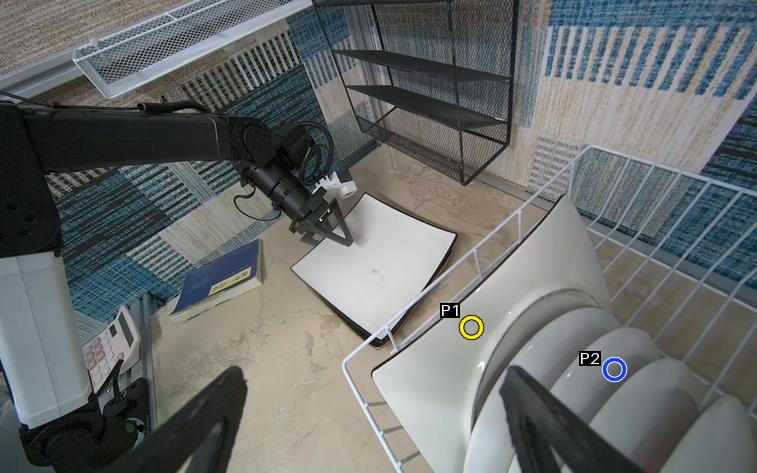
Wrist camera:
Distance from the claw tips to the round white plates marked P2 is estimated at 18.0 cm.
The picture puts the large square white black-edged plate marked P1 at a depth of 18.4 cm.
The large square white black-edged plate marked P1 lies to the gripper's right.
